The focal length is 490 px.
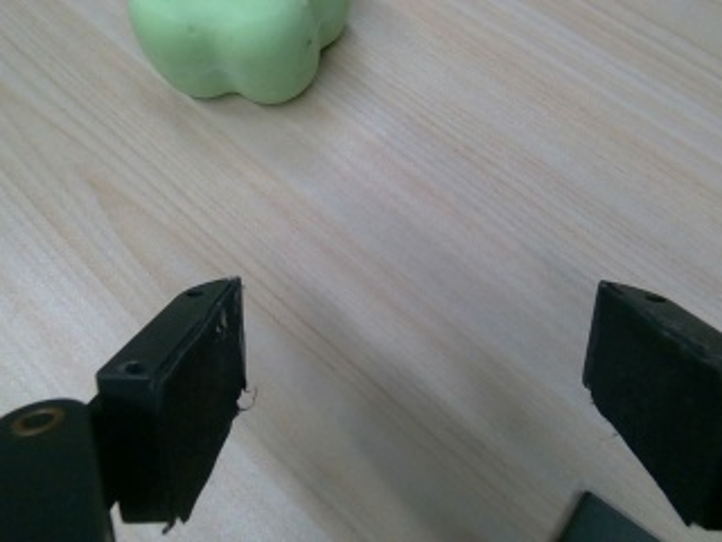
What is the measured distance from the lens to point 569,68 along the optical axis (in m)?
0.157

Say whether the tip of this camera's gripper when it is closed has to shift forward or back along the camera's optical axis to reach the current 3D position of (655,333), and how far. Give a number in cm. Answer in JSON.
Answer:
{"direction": "back", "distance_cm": 3.7}

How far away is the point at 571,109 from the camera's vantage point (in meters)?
0.152

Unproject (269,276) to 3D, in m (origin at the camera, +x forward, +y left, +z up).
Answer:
(0.141, 0.026, -0.002)

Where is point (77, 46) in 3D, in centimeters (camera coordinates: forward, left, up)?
(16.8, 9.7, 7.7)

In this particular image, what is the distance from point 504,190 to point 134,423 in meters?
0.117

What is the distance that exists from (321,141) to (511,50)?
6.9cm

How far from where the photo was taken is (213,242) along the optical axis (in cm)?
14.5

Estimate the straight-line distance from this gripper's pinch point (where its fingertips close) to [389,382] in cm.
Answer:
3.0

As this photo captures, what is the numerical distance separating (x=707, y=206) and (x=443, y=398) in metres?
0.096

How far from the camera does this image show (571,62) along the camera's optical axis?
15.7 cm

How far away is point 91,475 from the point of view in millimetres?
52

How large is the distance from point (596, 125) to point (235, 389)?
0.132m

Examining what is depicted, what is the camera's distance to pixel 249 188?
149mm

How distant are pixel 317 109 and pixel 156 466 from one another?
121 mm

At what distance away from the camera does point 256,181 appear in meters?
0.150

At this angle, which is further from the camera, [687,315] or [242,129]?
[242,129]

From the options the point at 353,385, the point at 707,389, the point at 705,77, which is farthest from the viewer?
the point at 705,77

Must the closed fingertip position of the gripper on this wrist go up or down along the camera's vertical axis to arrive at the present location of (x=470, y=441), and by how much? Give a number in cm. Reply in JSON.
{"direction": "down", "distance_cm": 3.7}

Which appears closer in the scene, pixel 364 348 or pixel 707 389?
pixel 707 389

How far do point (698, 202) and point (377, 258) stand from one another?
0.315ft

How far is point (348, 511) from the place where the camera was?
4.82 inches

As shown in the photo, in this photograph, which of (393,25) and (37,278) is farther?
(393,25)

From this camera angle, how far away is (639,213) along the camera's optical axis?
142 millimetres

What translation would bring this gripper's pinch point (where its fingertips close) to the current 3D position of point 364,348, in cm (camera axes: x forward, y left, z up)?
(2.2, 0.9, -1.5)

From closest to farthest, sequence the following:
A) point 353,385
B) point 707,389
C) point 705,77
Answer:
1. point 707,389
2. point 353,385
3. point 705,77

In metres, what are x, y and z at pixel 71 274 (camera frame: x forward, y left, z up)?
(0.144, 0.085, -0.001)
